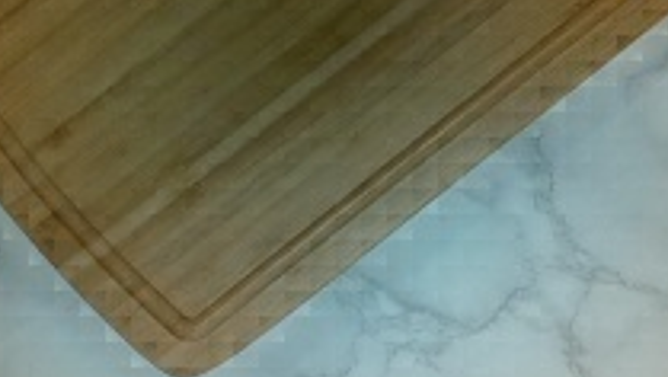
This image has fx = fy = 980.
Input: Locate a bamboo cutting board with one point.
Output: (234, 49)
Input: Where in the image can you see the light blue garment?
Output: I don't see the light blue garment anywhere in the frame.
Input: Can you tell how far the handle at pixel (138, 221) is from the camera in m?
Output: I don't see a handle.
